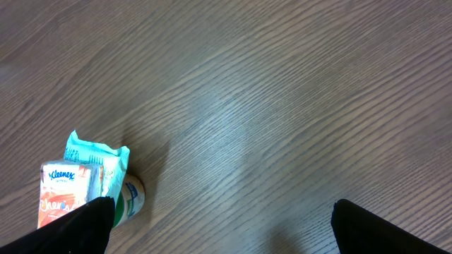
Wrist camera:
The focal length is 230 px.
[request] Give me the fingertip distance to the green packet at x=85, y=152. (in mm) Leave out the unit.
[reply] 220
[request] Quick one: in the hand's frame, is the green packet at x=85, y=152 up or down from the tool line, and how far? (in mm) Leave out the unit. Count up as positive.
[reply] -60
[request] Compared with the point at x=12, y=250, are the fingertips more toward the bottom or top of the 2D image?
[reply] top
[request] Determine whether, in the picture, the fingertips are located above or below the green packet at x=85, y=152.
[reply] below
